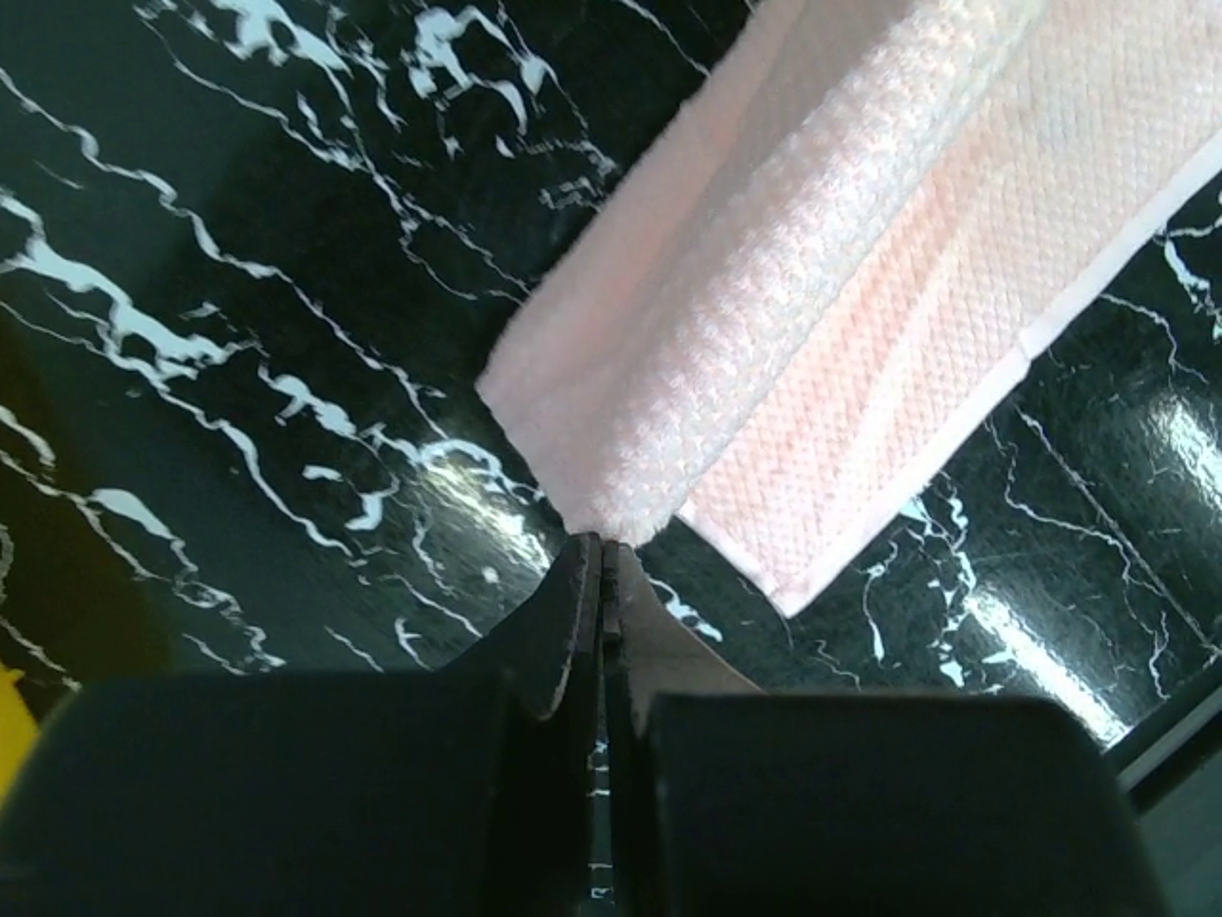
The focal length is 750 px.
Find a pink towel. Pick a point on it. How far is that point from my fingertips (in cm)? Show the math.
Where the fingertips would meet: at (604, 562), depth ≈ 14.9 cm
Pink towel: at (902, 186), depth ≈ 16.3 cm
Ahead = object depth - fingertip depth = 16.3 - 14.9 = 1.4 cm
Right of the fingertips ≈ 6.5 cm
Down from the fingertips ≈ -8.1 cm
Straight-line distance = sqrt(ahead^2 + right^2 + down^2) = sqrt(1.4^2 + 6.5^2 + (-8.1)^2) = 10.5 cm
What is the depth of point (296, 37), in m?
0.219
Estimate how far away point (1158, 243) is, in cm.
26.7
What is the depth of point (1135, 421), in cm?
28.4
